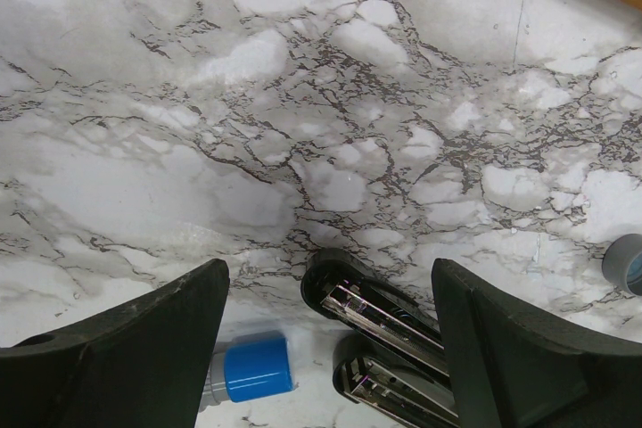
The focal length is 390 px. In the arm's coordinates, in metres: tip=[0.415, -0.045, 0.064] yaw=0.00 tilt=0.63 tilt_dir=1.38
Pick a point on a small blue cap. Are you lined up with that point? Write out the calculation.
Small blue cap: pixel (256, 363)
Going straight down, the gripper lands at: (321, 231)
Gap right in the image: about -0.034 m
Gap up in the image: about -0.061 m
Image right, in the arm's axes = (cos(yaw), sin(yaw)) = (cos(0.00), sin(0.00)) = (1.000, 0.000)
Image up, in the arm's axes = (-sin(yaw), cos(yaw)) = (0.000, 1.000)
Move = gap right * image right + gap up * image up = -0.034 * (1.000, 0.000) + (-0.061) * (0.000, 1.000) = (-0.034, -0.061) m
Goal = tip + move = (0.415, -0.045) + (-0.034, -0.061) = (0.381, -0.106) m
Distance to move = sqrt((-0.034)^2 + (-0.061)^2) = 0.070 m
Lined up (within 0.02 m)? 0.070 >= 0.02, so no
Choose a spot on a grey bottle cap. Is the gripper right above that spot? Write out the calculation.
Grey bottle cap: pixel (639, 263)
Going straight down, the gripper lands at: (321, 231)
Gap right in the image: about 0.186 m
Gap up in the image: about -0.025 m
Image right, in the arm's axes = (cos(yaw), sin(yaw)) = (cos(0.00), sin(0.00)) = (1.000, 0.000)
Image up, in the arm's axes = (-sin(yaw), cos(yaw)) = (0.000, 1.000)
Move = gap right * image right + gap up * image up = 0.186 * (1.000, 0.000) + (-0.025) * (0.000, 1.000) = (0.186, -0.025) m
Goal = tip + move = (0.415, -0.045) + (0.186, -0.025) = (0.601, -0.070) m
Distance to move = sqrt(0.186^2 + (-0.025)^2) = 0.188 m
Lined up (within 0.02 m)? 0.188 >= 0.02, so no
